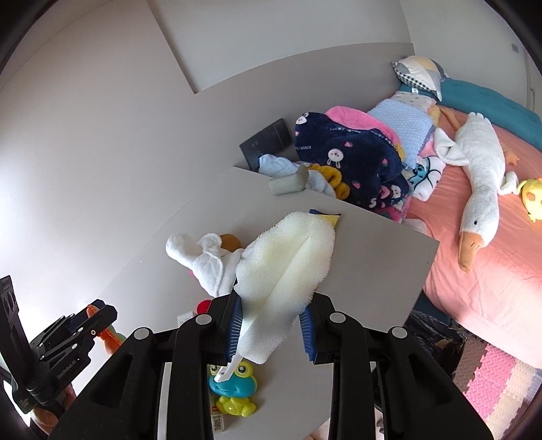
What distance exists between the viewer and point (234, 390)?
0.163m

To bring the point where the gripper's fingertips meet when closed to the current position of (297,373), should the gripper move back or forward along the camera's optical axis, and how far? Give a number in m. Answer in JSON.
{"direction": "forward", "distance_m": 0.052}

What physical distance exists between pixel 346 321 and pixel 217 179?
0.492 m

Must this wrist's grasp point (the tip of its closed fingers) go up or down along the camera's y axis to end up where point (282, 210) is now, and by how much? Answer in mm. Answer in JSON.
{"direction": "up", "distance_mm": 66}

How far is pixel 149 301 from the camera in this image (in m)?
0.317

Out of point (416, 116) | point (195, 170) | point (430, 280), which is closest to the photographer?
point (195, 170)

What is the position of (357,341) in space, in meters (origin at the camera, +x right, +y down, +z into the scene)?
(0.031, 0.041, 0.062)

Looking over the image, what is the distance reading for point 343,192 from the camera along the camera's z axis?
47.3 cm

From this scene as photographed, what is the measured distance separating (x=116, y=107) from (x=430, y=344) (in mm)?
1268

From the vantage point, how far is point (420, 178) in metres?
0.549

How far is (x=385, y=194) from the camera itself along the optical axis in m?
0.440

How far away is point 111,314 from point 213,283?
128 millimetres

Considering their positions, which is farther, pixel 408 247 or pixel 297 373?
pixel 408 247

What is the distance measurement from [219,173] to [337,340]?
511 millimetres

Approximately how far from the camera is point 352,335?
65mm

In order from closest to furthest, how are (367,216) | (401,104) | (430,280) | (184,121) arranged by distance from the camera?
(367,216) → (184,121) → (430,280) → (401,104)

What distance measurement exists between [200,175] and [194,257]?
300 mm

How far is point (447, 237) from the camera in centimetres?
47.0

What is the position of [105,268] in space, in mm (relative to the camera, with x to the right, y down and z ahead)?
(-405, 100, 383)

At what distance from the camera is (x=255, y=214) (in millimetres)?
372

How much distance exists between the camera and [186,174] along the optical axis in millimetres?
458

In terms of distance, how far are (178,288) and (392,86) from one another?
1653 millimetres

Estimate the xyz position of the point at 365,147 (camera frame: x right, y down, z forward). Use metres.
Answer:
(0.220, -0.187, 0.423)

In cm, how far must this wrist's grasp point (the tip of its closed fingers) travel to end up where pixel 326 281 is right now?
13.7

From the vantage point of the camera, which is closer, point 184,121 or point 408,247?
point 408,247

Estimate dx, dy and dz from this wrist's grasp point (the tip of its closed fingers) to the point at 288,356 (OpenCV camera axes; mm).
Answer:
(18, 106, 69)

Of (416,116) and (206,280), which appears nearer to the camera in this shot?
(206,280)
